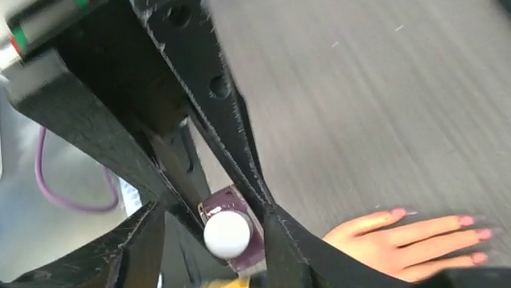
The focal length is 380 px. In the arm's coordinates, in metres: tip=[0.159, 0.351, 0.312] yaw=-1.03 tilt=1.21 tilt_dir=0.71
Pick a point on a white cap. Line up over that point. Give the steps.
White cap: at (227, 229)
Where the gripper would land: (222, 213)
Gap right in the image ≈ 0.014 m
Gap up in the image ≈ -0.010 m
Image right, in the arm's axes = (cos(yaw), sin(yaw)) = (cos(-1.03), sin(-1.03)) = (0.515, -0.857)
Image up, in the arm's axes = (-sin(yaw), cos(yaw)) = (0.857, 0.515)
Move = gap right * image right + gap up * image up = 0.014 * (0.515, -0.857) + (-0.010) * (0.857, 0.515) = (-0.001, -0.017) m
Goal = tip + move = (0.159, 0.351) + (-0.001, -0.017) = (0.158, 0.334) m
Distance to move = sqrt((-0.001)^2 + (-0.017)^2) = 0.017 m
Lined up to begin with (within 0.02 m)? 0.017 < 0.02, so yes
